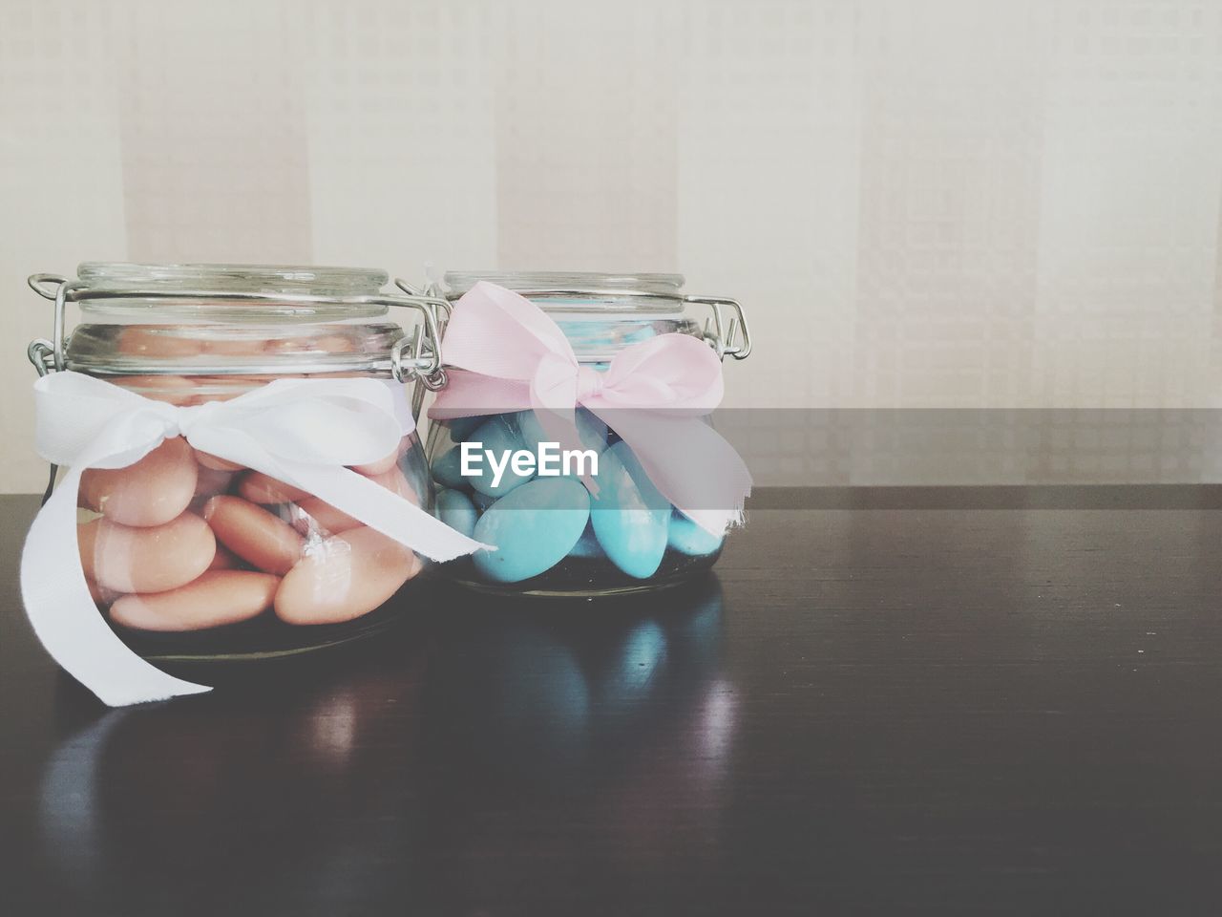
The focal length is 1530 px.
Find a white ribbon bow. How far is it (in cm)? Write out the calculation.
Position in the image: (222, 431)
Endpoints: (21, 563), (410, 413)
Size in pixels = √((410 - 21)² + (563 - 413)²) = 417 px
Real size ≈ 8.2 cm
Distance from the camera = focal length · real size / size in pixels = 1530 · 8.2 / 417 = 30.1 cm
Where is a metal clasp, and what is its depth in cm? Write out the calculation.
Position in the image: (422, 341)
Endpoints: (420, 384), (422, 292)
Size in pixels = √((422 - 420)² + (384 - 292)²) = 92 px
Real size ≈ 2.1 cm
Distance from the camera = focal length · real size / size in pixels = 1530 · 2.1 / 92 = 34.9 cm
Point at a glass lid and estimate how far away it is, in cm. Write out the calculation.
Position in the image: (226, 291)
Endpoints: (73, 291), (380, 293)
Size in pixels = √((380 - 73)² + (293 - 291)²) = 307 px
Real size ≈ 6.3 cm
Distance from the camera = focal length · real size / size in pixels = 1530 · 6.3 / 307 = 31.4 cm
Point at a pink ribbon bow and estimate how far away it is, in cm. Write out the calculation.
Position in the image: (620, 396)
Endpoints: (449, 326), (749, 472)
Size in pixels = √((749 - 449)² + (472 - 326)²) = 334 px
Real size ≈ 7.7 cm
Distance from the camera = focal length · real size / size in pixels = 1530 · 7.7 / 334 = 35.3 cm
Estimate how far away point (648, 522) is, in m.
0.351
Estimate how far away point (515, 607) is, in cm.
36.6
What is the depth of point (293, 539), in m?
0.306
